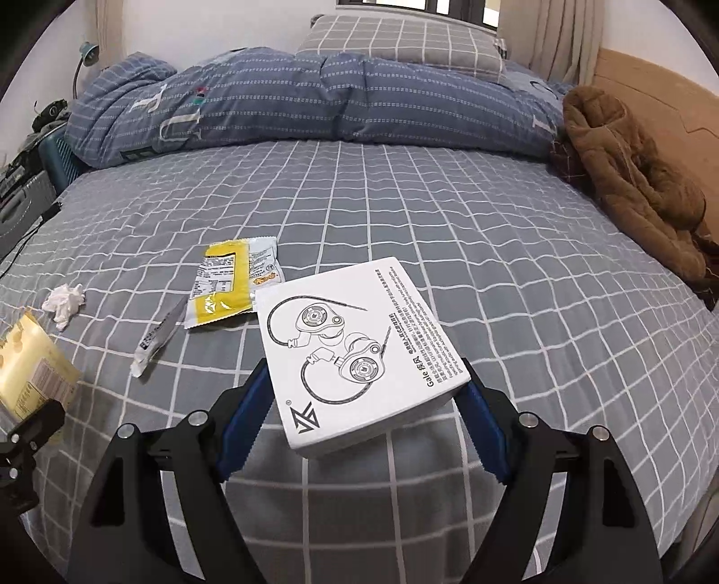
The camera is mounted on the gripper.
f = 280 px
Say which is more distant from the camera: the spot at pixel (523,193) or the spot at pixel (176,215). spot at pixel (523,193)
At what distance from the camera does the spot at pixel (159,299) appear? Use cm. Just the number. 20.9
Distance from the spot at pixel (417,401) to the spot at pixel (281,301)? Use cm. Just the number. 6.7
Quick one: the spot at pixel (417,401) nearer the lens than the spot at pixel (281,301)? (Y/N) Y
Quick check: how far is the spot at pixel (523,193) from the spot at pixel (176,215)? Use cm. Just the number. 60.4
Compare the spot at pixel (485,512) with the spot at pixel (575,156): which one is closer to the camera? spot at pixel (485,512)
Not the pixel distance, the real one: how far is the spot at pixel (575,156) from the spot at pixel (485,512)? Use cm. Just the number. 78.7
